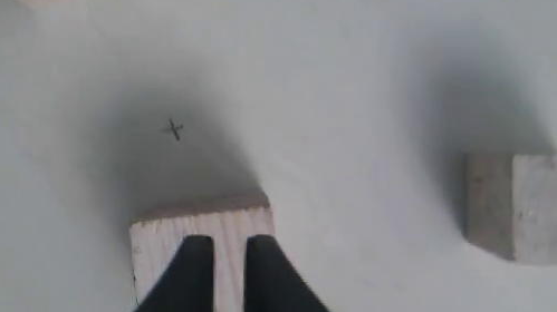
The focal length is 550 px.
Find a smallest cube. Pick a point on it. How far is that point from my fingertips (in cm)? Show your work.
Where the fingertips would meet: pixel (224, 269), depth ≈ 12.0 cm
Smallest cube: pixel (525, 206), depth ≈ 19.1 cm
Ahead = object depth - fingertip depth = 19.1 - 12.0 = 7.1 cm
Right of the fingertips ≈ 10.3 cm
Down from the fingertips ≈ -0.3 cm
Distance = sqrt(ahead^2 + right^2 + down^2) = sqrt(7.1^2 + 10.3^2 + (-0.3)^2) = 12.5 cm
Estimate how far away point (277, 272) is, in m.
0.098
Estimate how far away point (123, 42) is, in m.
0.237
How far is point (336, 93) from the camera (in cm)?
23.3
